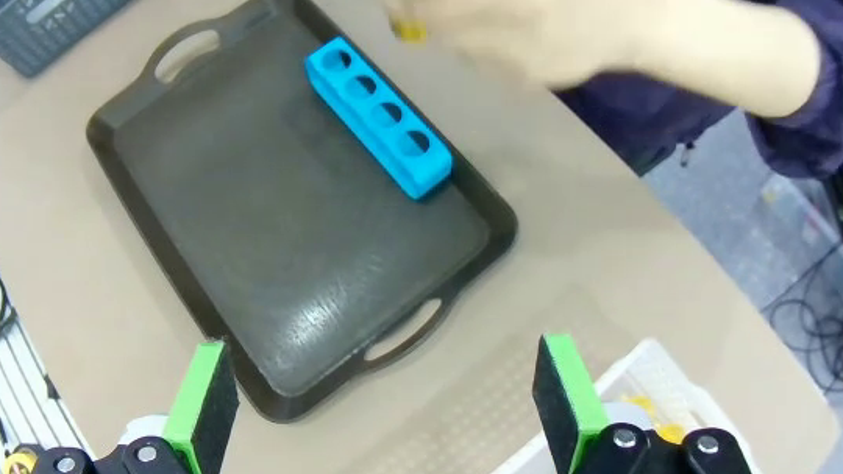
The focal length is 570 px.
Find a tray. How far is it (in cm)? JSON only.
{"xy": [267, 228], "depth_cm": 53.7}
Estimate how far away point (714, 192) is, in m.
1.430
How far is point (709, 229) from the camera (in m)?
1.396
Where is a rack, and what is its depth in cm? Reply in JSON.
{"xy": [377, 116], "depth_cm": 50.7}
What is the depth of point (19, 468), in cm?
55.2
